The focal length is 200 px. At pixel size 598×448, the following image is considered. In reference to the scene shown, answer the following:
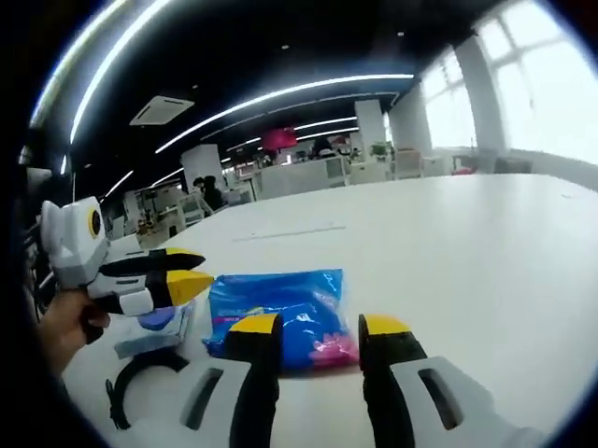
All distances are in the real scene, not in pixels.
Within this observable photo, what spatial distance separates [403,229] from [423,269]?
14.6 cm

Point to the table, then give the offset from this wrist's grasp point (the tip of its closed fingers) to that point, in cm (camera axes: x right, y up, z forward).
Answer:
(467, 261), offset (19.2, 1.0, 8.4)

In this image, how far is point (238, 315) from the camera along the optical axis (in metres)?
0.155

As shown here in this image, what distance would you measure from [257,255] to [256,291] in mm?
221

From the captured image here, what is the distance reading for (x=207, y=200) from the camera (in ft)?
9.751

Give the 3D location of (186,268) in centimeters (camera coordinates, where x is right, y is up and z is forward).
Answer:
(-14.5, -4.4, 18.0)

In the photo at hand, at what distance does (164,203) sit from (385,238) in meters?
5.373

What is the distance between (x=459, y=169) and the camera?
6.953 ft

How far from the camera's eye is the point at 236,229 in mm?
599

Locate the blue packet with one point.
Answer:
(281, 310)

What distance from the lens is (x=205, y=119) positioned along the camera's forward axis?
10.619 ft

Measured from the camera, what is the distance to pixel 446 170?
8.430ft

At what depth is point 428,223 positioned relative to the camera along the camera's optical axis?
0.360 meters

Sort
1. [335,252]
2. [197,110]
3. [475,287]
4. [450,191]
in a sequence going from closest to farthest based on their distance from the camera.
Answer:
1. [475,287]
2. [335,252]
3. [450,191]
4. [197,110]

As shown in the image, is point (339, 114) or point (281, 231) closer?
point (281, 231)

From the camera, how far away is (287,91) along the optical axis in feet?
10.560

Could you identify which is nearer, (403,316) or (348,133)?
(403,316)

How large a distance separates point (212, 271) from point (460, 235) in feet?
1.501

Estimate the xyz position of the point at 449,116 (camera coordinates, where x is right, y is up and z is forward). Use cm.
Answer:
(223.1, 190.9, 242.0)
